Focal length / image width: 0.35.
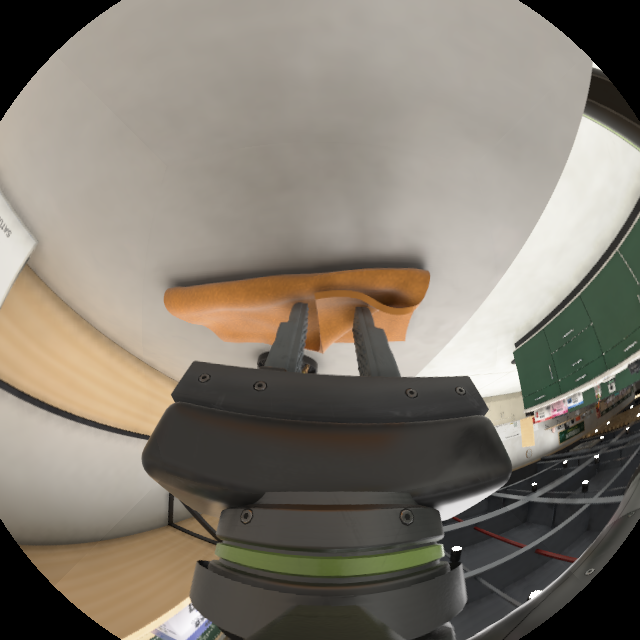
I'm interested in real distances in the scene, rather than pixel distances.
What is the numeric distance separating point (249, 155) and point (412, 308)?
4.95 inches

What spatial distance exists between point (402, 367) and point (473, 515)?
6.000 meters

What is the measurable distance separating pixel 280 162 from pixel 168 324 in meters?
0.236

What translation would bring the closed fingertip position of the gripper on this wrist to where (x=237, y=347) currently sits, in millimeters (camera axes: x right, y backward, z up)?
(-112, -109, -37)

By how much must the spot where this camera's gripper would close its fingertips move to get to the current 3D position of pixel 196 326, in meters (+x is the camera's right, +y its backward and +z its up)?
(-0.148, -0.068, -0.010)

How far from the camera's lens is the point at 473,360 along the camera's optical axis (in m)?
2.572

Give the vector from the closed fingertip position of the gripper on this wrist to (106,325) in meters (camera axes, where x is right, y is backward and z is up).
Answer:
(-0.367, -0.098, -0.012)

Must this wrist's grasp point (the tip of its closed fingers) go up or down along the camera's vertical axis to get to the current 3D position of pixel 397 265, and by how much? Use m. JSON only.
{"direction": "up", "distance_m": 0.033}

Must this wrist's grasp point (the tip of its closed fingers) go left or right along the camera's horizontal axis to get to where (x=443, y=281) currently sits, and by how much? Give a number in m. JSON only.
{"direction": "right", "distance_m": 0.081}

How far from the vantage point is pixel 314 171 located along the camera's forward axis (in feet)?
0.293

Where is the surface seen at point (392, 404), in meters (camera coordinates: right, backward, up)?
(0.023, -0.066, -0.027)

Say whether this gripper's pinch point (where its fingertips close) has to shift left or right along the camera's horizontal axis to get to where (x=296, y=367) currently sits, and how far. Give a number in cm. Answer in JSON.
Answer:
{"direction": "left", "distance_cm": 1.9}

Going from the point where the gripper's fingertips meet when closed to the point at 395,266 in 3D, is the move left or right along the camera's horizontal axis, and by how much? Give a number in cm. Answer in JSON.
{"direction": "right", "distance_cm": 4.1}

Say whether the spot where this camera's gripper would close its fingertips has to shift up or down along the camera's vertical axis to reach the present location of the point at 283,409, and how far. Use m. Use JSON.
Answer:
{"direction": "down", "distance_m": 0.029}

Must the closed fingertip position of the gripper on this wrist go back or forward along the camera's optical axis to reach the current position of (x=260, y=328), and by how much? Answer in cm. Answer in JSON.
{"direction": "forward", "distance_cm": 4.1}

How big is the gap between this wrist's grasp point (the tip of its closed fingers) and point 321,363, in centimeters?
14.8

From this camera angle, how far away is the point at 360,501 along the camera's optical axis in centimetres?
3.5

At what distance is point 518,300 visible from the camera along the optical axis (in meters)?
1.424

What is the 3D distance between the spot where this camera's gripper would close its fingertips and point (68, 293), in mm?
380

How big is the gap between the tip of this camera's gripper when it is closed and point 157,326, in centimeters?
23.3
